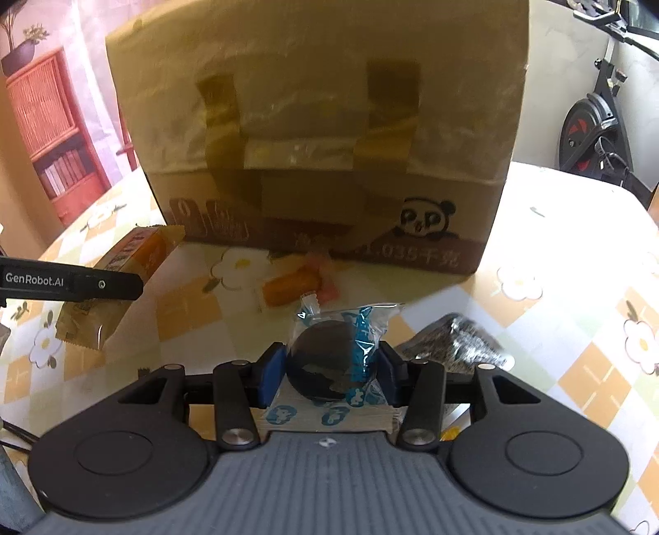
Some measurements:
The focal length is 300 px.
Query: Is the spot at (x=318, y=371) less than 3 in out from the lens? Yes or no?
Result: no
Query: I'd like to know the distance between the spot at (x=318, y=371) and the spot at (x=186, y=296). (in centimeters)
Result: Just about 18.1 cm.
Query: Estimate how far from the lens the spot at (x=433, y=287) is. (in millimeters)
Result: Its depth is about 236 mm.
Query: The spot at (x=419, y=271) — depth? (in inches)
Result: About 9.8 in from the camera.
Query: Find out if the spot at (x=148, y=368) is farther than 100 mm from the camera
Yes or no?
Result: yes
